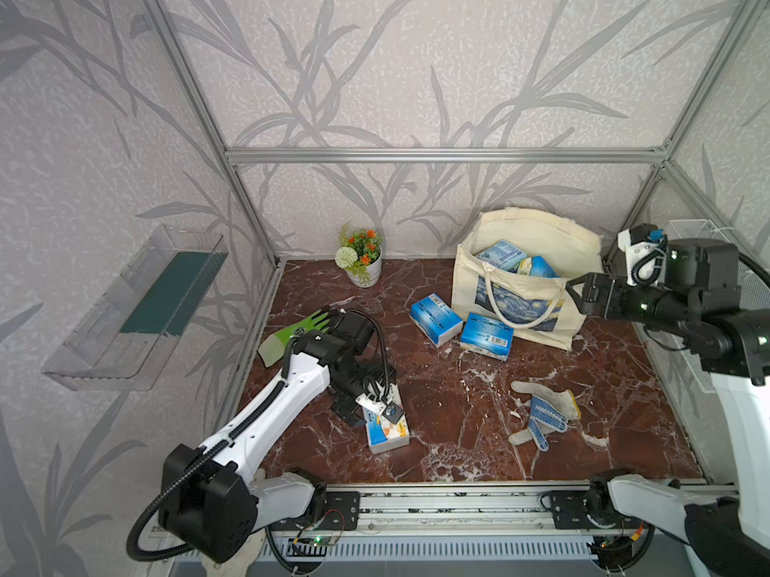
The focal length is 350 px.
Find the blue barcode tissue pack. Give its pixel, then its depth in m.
(430, 314), 0.993 m
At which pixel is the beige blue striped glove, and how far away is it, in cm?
(548, 411), 86.0 cm
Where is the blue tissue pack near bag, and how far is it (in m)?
(490, 337), 0.946 m
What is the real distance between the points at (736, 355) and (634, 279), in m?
0.168
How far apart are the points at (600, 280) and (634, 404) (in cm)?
55.3
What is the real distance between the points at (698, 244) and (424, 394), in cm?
68.7
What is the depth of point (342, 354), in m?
0.564
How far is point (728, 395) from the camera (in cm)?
38.5
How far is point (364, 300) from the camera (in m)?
1.117
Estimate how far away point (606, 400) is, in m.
0.920
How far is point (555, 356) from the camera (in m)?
0.993
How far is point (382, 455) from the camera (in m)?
0.827
